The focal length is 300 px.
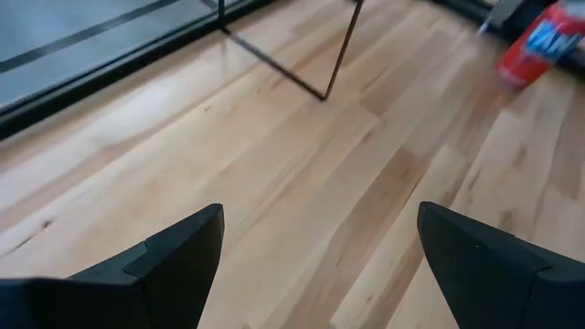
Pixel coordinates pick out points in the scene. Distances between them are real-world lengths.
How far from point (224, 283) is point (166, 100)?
232 millimetres

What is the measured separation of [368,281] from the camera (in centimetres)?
28.7

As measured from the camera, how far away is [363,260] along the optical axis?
29.8cm

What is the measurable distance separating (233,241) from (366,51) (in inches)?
14.67

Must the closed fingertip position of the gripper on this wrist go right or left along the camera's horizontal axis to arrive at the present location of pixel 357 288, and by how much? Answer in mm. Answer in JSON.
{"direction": "right", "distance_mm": 50}

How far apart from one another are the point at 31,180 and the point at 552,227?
0.579 meters

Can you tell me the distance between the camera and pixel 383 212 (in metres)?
0.331

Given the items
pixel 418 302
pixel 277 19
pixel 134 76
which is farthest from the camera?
pixel 277 19

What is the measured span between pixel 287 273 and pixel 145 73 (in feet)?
1.005

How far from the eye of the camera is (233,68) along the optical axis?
412mm

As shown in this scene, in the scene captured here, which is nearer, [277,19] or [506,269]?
[506,269]

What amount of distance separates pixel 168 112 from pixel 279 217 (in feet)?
0.609

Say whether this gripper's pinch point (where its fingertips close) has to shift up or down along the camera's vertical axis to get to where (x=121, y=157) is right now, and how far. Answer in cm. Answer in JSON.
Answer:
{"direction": "up", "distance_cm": 2.9}

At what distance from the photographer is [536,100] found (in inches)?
19.24

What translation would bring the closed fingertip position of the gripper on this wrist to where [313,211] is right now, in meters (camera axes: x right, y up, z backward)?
(0.010, -0.029, -0.208)

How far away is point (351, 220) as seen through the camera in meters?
0.319

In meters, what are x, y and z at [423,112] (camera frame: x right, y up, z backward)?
(0.187, 0.079, -0.428)

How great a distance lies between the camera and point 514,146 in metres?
0.421

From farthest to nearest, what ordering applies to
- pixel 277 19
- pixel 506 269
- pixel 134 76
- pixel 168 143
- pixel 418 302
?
1. pixel 277 19
2. pixel 134 76
3. pixel 168 143
4. pixel 418 302
5. pixel 506 269

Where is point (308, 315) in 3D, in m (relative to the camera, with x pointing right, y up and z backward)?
(0.012, -0.133, -0.263)

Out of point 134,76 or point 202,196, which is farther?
point 134,76

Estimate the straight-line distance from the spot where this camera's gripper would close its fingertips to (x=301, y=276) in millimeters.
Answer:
190

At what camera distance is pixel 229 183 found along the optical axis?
1.046 feet

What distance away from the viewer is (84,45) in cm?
142.4

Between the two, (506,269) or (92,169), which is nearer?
(506,269)

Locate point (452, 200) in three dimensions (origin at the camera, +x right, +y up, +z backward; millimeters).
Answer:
(190, -40, -354)

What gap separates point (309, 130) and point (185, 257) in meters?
0.310
